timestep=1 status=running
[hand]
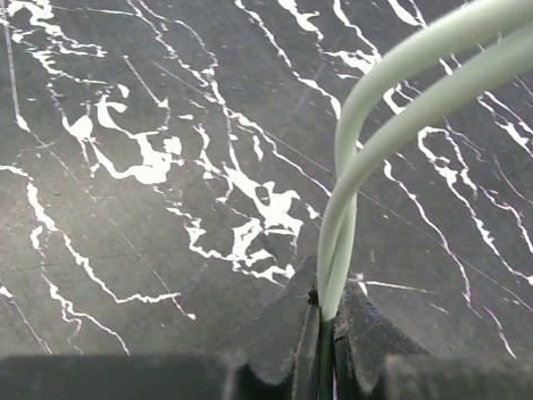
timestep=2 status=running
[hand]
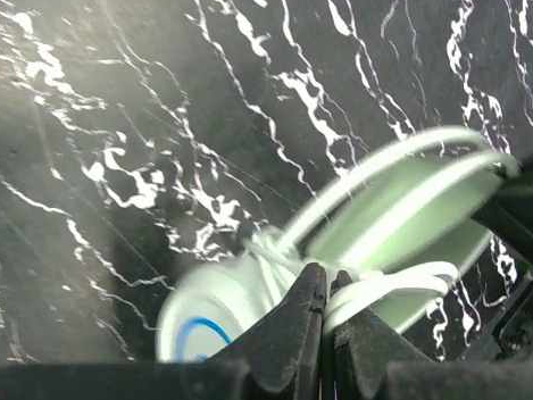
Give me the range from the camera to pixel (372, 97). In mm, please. About 375mm
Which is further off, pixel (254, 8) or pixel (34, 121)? Pixel (254, 8)
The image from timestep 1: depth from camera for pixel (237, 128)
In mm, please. About 220mm
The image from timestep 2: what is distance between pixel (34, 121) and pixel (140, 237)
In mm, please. About 84mm
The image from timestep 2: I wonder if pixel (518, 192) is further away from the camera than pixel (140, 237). No
